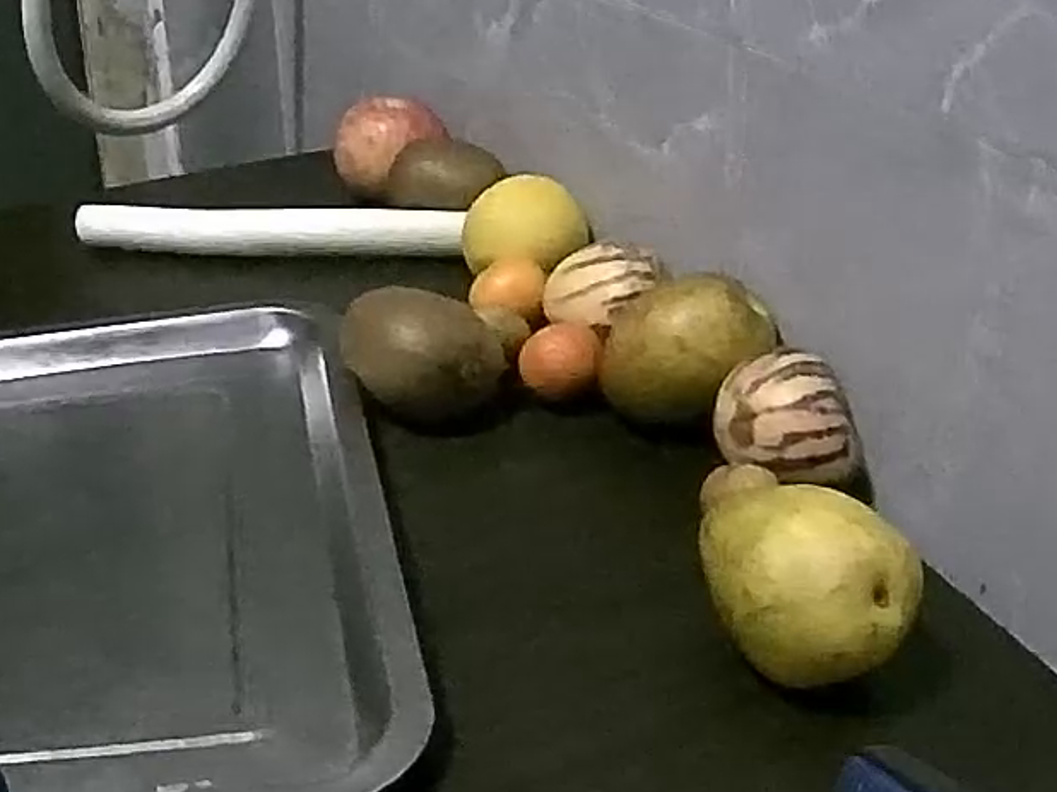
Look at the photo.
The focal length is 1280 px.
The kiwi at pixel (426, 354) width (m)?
0.06 m

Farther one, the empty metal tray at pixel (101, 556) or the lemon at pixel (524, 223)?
the lemon

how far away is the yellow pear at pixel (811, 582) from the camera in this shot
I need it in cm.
33 cm

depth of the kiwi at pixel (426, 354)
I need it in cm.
47 cm

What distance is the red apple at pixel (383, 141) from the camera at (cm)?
68 cm

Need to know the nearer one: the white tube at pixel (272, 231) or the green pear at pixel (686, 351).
the green pear

